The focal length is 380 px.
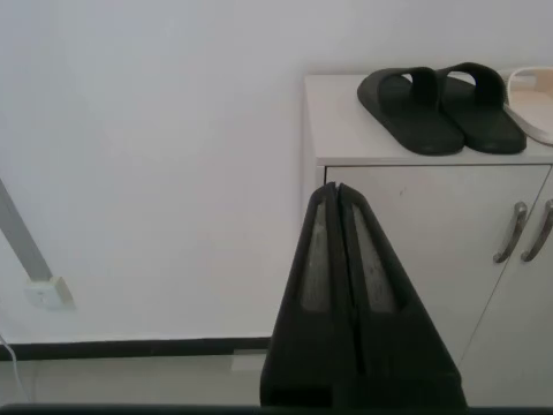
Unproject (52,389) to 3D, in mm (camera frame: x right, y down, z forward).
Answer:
(-560, 456, 977)

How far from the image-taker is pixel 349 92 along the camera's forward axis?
20.38 inches

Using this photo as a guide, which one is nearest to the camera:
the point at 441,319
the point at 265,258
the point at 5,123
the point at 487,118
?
the point at 487,118

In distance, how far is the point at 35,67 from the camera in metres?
0.613

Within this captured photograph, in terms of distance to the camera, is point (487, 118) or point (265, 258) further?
point (265, 258)

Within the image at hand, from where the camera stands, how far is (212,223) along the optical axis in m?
0.776

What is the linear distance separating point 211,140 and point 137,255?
0.323m

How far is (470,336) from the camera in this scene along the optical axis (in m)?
0.561

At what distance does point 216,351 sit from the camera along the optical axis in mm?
1009

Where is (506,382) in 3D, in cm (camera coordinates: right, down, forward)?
(42.6, 32.4, 65.6)

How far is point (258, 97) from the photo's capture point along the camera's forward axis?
633 millimetres

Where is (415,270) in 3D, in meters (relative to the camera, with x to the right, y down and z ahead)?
(0.177, 0.080, 0.466)

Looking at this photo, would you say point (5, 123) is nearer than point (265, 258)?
Yes

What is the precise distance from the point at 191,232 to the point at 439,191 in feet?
1.751

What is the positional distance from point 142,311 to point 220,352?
0.769ft

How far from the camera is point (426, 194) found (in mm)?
393

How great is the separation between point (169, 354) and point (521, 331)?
0.831m

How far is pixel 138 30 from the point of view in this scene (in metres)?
0.581

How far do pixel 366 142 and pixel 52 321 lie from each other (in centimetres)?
91.4

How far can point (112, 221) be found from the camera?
77.5cm

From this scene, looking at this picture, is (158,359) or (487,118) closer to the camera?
(487,118)

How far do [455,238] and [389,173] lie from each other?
0.443 ft

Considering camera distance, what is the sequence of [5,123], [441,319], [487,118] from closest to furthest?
[487,118] → [441,319] → [5,123]
